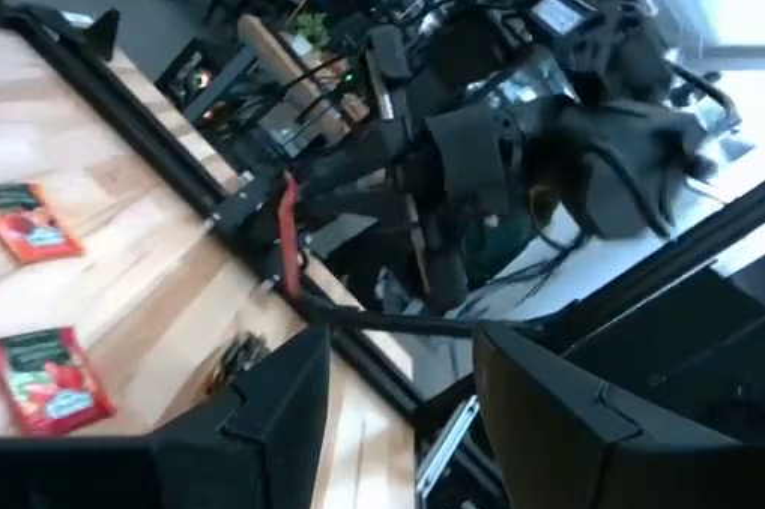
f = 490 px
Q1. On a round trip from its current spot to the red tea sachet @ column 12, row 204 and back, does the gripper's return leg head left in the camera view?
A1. No

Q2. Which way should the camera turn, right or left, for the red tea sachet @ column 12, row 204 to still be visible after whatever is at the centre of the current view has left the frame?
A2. Left

